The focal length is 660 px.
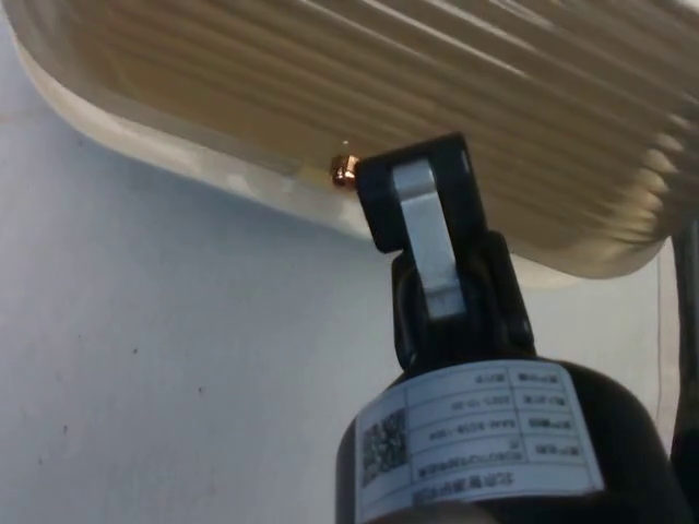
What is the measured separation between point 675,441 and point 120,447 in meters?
0.48

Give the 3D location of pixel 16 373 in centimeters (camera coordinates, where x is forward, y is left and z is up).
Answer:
(47.4, 23.6, -7.1)

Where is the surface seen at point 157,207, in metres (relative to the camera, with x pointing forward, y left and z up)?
(0.459, 0.134, 0.045)

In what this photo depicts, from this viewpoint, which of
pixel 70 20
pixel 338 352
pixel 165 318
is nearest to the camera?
pixel 70 20

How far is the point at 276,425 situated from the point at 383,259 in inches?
6.20

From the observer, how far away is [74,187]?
445 mm

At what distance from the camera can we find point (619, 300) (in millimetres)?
556

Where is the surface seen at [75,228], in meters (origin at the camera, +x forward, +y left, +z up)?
(0.453, 0.187, 0.030)

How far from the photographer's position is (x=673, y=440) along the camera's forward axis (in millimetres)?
612

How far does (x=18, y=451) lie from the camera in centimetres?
49.1

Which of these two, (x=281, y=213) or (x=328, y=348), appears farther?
(x=328, y=348)

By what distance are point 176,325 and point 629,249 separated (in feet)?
1.01

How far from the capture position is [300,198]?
337mm

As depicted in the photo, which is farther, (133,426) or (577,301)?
(577,301)

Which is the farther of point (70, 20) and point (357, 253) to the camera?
point (357, 253)

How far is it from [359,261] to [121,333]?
0.592ft

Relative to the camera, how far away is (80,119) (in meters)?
0.30

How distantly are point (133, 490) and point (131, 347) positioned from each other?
120 mm

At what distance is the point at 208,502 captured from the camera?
53.6cm

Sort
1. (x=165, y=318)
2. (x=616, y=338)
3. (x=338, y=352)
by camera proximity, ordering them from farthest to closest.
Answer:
(x=616, y=338) → (x=338, y=352) → (x=165, y=318)

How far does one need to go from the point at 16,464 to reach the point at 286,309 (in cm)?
22.8

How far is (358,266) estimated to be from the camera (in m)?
0.50

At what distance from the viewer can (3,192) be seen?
437 millimetres
